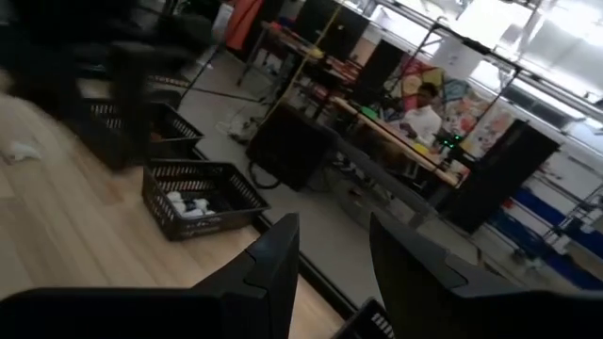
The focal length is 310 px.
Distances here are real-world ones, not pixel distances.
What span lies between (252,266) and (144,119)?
0.645 feet

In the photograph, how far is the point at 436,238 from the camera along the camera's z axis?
3541mm

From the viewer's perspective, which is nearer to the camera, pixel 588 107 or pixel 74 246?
pixel 74 246

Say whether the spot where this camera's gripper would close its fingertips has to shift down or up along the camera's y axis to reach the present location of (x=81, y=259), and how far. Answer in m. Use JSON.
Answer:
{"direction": "down", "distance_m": 0.068}

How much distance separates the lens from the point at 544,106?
12.537 feet

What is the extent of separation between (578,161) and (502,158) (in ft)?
3.456

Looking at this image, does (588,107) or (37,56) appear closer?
(37,56)

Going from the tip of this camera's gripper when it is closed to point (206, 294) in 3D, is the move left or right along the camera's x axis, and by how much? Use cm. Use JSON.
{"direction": "left", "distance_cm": 2.2}

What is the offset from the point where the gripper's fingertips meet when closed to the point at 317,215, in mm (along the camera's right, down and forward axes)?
(92, 349, 2407)

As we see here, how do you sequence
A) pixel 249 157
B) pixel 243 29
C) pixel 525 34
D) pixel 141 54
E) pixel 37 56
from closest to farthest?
pixel 37 56 < pixel 141 54 < pixel 249 157 < pixel 525 34 < pixel 243 29

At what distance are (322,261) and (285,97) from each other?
1.490 metres

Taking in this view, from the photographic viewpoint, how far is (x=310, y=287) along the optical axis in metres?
0.437

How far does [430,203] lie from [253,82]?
9.875 feet

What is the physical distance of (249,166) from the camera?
2.578 m

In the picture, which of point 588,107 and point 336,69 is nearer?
point 336,69

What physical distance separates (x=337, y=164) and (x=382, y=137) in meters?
0.544

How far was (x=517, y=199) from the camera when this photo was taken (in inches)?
172.74

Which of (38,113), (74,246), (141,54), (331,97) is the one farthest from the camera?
(331,97)

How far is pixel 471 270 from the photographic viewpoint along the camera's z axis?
0.208 ft

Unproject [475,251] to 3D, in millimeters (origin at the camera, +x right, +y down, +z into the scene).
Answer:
(2240, 1070, 3981)

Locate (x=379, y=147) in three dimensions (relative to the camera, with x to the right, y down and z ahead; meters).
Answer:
(0.692, -0.214, 2.839)

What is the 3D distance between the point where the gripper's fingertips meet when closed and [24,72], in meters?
0.191

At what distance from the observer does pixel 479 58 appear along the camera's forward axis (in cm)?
385.6

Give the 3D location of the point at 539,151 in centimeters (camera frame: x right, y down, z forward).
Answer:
(294.2, -24.1, 379.0)

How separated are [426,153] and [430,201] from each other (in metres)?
0.445

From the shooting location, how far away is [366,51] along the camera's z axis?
3.631m

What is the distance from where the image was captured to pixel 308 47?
281.1 cm
